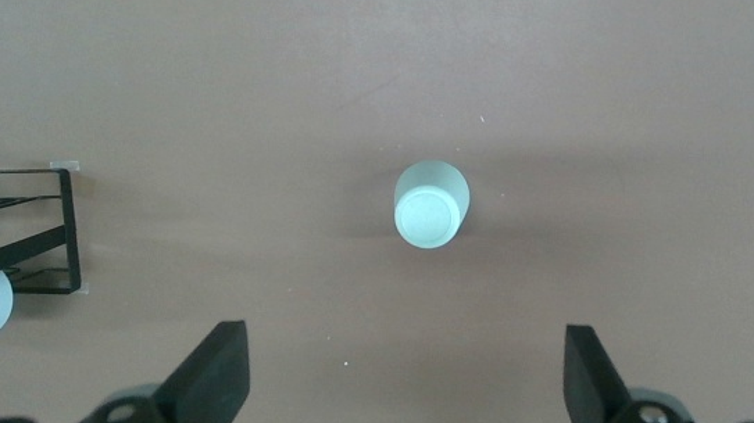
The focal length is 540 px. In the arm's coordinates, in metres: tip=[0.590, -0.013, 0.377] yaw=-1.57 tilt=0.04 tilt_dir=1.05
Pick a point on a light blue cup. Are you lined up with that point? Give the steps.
Light blue cup: pixel (431, 189)
Going straight down, the gripper lands at: (444, 167)
Offset right in the image ≈ -0.010 m
Offset up in the image ≈ -0.010 m
Image right, in the arm's axes = (cos(yaw), sin(yaw)) = (cos(-1.57), sin(-1.57)) = (0.001, -1.000)
Image up, in the arm's axes = (-sin(yaw), cos(yaw)) = (1.000, 0.001)
Move = offset right × image right + offset up × image up = -0.010 × (0.001, -1.000) + (-0.010) × (1.000, 0.001) = (-0.010, 0.010) m
Target = tip + move = (0.590, -0.013) + (-0.010, 0.010) = (0.580, -0.003) m
Distance to move = √((-0.010)² + 0.010²) = 0.014 m
Lined up (within 0.02 m)? 0.014 < 0.02, so yes
